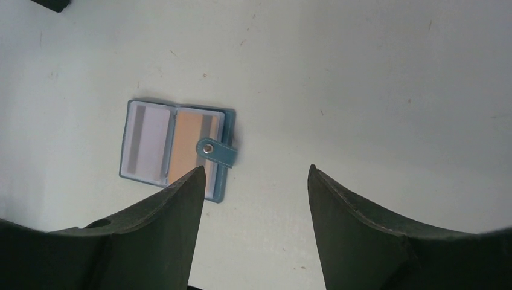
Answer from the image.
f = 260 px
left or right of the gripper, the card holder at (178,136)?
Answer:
Left
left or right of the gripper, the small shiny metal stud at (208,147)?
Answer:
Left
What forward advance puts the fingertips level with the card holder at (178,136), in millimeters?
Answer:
About 118 mm
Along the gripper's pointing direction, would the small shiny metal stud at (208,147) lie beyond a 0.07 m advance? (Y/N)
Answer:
Y
